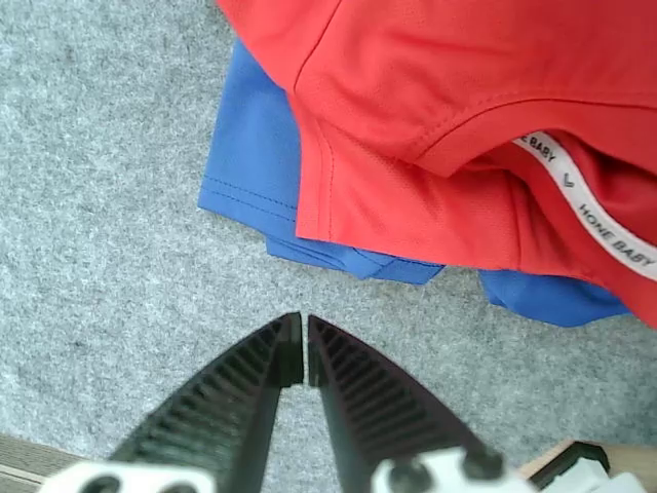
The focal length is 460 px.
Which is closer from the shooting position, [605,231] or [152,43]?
[605,231]

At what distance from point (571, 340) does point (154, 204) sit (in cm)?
22.0

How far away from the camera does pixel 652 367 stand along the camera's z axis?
0.734 ft

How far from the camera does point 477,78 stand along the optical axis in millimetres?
157

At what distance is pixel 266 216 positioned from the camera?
22.4 centimetres

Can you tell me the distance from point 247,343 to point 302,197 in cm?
10.9

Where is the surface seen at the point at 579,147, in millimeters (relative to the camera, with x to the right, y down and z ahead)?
(79, -31, 145)

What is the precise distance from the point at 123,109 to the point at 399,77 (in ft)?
0.472

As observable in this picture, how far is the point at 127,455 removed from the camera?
0.080 m

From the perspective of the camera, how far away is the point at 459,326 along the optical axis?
23.3 cm

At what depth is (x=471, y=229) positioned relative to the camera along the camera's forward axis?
0.607 feet

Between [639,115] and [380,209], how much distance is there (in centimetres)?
9.5

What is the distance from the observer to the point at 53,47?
23.0 centimetres

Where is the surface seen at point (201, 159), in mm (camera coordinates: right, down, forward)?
(-63, -44, 233)

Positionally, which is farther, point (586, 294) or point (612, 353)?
point (612, 353)

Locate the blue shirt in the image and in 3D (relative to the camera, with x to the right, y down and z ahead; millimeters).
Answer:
(252, 154), at (-35, -44, 220)

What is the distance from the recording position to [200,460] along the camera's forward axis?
79 millimetres
